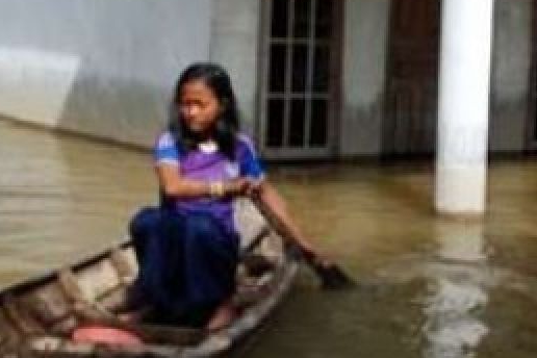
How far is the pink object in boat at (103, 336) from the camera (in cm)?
584.4
